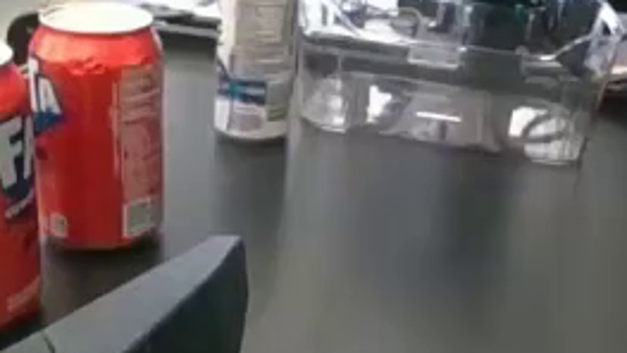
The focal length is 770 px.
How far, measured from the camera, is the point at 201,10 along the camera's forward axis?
875mm

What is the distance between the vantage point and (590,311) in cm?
41.1

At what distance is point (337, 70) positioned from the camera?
621 millimetres

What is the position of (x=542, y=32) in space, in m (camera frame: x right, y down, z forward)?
(0.200, -0.126, 0.652)

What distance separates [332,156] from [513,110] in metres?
0.148

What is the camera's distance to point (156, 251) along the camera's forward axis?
44.2cm

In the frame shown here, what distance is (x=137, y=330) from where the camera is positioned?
78 millimetres

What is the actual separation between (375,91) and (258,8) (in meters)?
0.128

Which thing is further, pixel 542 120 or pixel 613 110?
pixel 613 110

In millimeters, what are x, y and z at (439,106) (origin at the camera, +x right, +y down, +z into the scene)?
(102, -56, 611)

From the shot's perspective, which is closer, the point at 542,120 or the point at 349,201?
the point at 349,201

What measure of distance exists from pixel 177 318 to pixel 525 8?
62.2cm

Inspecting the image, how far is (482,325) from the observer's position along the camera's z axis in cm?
39.4

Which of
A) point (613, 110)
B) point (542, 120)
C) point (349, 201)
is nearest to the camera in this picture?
point (349, 201)

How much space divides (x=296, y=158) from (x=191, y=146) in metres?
0.076

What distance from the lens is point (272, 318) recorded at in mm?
392

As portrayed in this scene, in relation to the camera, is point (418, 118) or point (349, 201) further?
point (418, 118)

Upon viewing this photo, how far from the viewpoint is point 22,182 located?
1.155ft

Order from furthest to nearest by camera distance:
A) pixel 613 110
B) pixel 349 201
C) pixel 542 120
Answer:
pixel 613 110 → pixel 542 120 → pixel 349 201

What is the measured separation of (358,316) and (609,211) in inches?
8.93

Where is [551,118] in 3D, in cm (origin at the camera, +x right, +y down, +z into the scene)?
(18.8, -4.6, 59.0)

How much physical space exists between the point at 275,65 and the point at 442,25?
163 millimetres

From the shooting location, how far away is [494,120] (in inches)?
23.73
